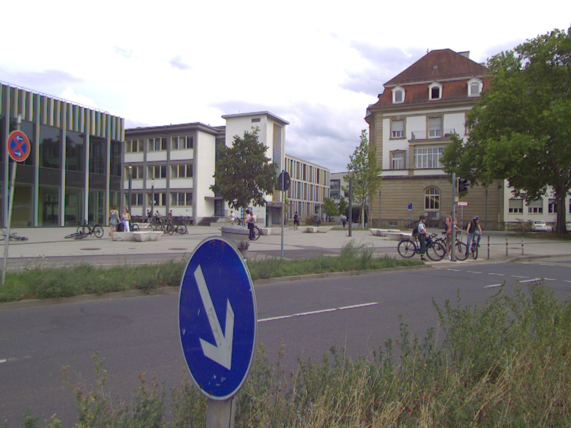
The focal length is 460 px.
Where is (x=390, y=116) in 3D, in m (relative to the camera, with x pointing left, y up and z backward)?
(-13.44, 12.04, -59.65)

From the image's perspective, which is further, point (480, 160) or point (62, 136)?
point (480, 160)

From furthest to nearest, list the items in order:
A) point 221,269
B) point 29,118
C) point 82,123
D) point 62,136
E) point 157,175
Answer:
point 157,175 → point 82,123 → point 62,136 → point 29,118 → point 221,269

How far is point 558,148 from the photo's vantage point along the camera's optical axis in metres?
33.6

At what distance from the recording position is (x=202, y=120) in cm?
5193

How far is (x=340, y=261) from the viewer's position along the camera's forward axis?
13.5 metres

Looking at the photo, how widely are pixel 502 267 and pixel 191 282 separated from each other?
9928 millimetres

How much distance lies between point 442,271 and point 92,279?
9.26 m

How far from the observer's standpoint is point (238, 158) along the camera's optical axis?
79.9ft

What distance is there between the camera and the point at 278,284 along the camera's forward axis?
34.1ft

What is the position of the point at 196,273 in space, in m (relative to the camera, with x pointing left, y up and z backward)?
(1.99, -1.29, -10.17)

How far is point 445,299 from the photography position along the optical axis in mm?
8594

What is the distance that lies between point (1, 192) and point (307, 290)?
30623mm

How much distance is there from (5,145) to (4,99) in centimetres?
2805

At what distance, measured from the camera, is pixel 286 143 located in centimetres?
5880

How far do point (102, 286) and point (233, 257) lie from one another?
14.8ft

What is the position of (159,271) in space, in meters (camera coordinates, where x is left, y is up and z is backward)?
(2.78, -1.22, -9.88)

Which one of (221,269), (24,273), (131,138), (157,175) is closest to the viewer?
(24,273)

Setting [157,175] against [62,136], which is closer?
[62,136]

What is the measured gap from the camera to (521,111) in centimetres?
3604

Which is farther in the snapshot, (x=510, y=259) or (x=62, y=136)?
(x=62, y=136)

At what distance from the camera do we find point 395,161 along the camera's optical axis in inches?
2342

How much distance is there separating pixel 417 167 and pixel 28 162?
135 ft
